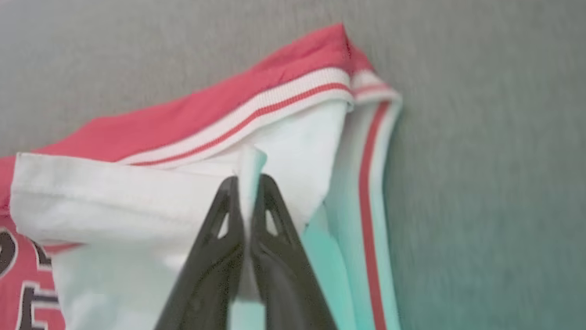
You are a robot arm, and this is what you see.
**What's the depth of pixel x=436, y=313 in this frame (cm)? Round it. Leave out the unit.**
13

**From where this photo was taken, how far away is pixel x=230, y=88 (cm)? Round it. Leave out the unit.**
17

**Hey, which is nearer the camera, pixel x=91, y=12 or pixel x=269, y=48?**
pixel x=269, y=48

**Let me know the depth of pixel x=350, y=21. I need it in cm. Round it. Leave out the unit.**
19

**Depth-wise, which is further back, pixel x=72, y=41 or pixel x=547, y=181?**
pixel x=72, y=41

